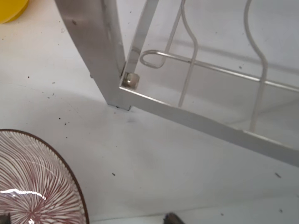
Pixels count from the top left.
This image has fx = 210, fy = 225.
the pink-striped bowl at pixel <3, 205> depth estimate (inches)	5.7
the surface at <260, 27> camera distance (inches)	7.6
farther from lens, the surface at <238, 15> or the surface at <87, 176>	surface at <238, 15>
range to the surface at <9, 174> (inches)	5.6
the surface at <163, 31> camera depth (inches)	7.6
